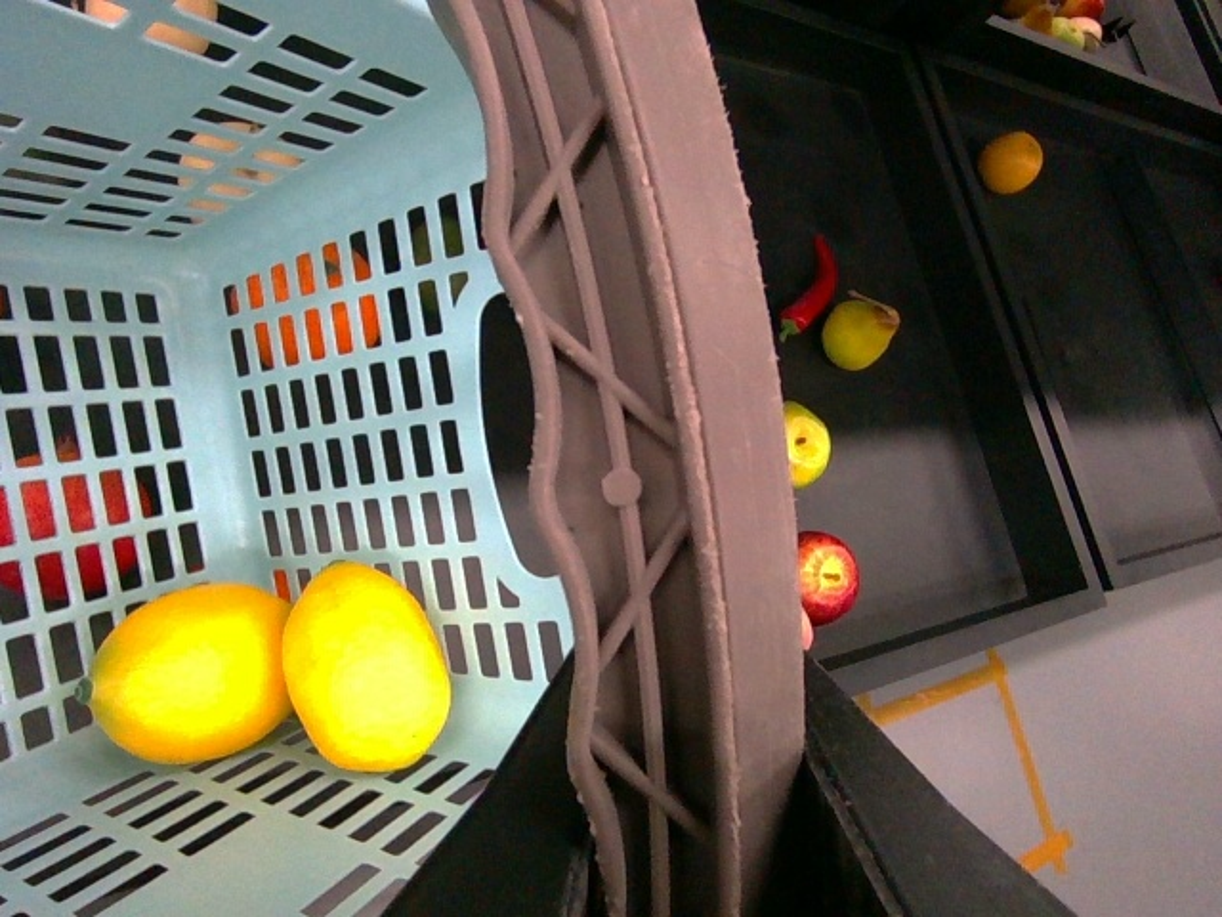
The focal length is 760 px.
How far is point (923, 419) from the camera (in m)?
0.87
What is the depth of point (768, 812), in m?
0.07
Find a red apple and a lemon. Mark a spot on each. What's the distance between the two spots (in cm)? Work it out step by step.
Red apple: at (829, 577), depth ≈ 64.5 cm
Lemon: at (184, 686), depth ≈ 26.4 cm
Difference in the image plane ≈ 33.6 cm
Depth difference = 64.5 - 26.4 = 38.1 cm
Distance = √(difference in the image plane² + depth difference²) = √(33.6² + 38.1²) = 50.8 cm
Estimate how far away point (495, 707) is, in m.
0.29
